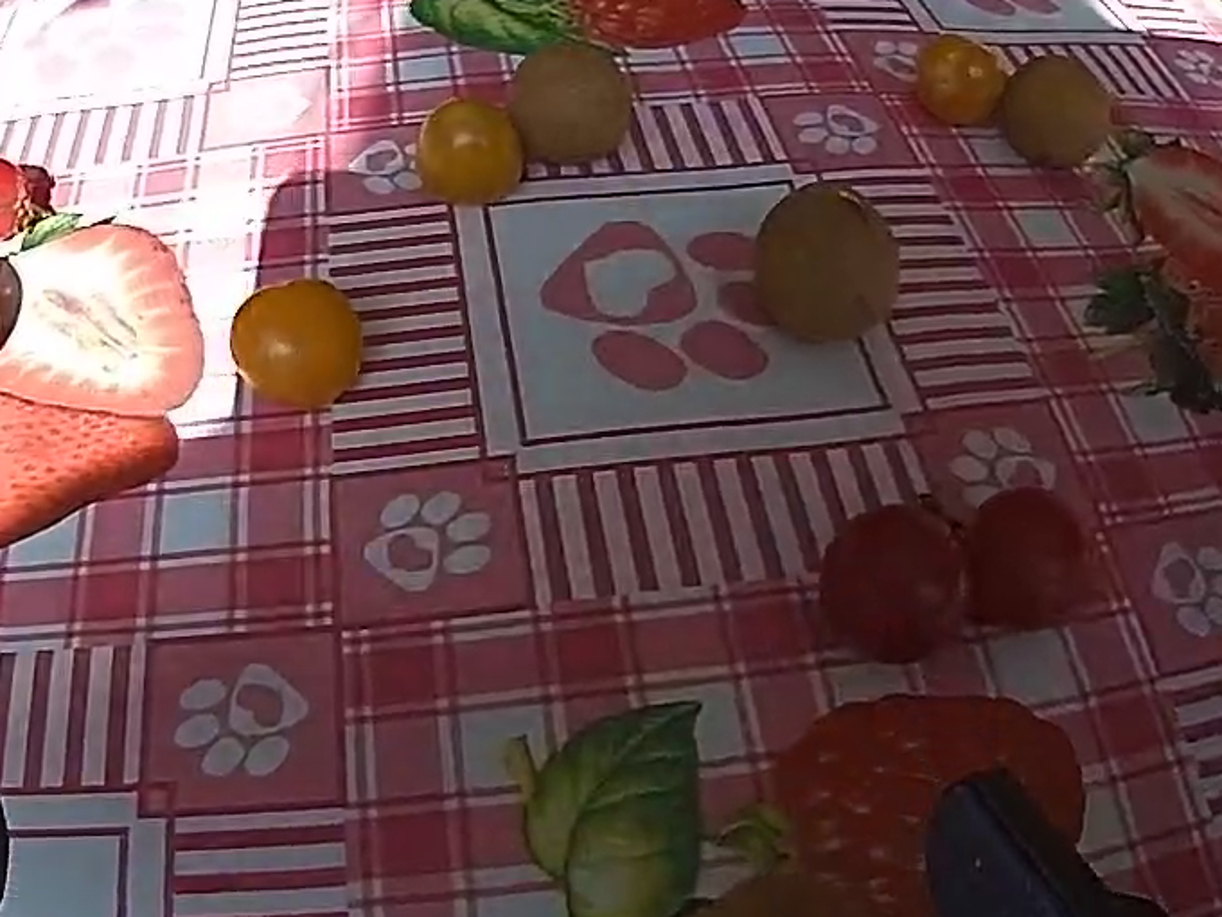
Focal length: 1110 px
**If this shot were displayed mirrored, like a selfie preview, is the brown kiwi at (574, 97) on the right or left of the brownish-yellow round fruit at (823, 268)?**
right

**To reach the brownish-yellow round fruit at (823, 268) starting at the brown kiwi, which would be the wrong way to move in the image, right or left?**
left

